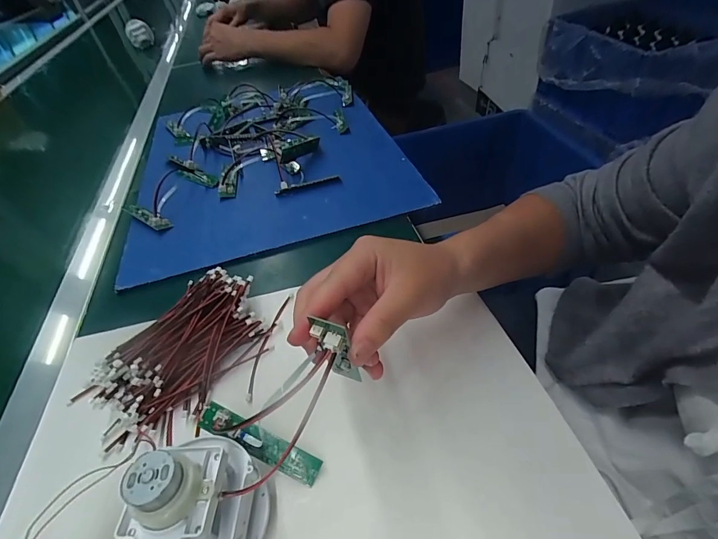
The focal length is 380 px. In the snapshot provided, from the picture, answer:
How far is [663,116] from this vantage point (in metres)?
1.238

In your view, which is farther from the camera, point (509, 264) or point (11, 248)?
point (11, 248)

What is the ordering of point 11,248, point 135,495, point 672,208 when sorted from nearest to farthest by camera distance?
point 135,495 < point 672,208 < point 11,248

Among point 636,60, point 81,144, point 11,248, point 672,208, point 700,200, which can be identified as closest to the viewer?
point 700,200

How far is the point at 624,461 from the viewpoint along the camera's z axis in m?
0.318

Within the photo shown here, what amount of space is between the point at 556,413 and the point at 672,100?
4.654ft

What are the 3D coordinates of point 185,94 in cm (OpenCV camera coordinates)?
(-44.9, -45.2, 98.4)

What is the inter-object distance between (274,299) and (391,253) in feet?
0.518

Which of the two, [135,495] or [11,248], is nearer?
[135,495]

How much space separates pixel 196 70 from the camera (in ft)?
3.036

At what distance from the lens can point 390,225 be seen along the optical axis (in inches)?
16.86

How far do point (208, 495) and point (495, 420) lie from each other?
190 mm

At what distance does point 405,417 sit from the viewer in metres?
0.274

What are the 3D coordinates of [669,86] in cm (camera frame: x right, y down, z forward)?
(95.7, -56.5, 117.2)

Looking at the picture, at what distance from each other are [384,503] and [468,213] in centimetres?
97.8

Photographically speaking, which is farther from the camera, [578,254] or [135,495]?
[578,254]

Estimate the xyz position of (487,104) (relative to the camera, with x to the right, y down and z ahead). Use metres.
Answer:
(0.692, -0.887, 2.051)

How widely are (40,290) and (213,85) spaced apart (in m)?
0.739

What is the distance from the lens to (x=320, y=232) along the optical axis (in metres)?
0.419

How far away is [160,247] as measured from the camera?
0.433m

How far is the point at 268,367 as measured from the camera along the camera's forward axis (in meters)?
0.317

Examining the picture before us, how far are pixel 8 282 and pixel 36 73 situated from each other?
1019 millimetres

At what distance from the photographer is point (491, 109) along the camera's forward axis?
2.053 metres
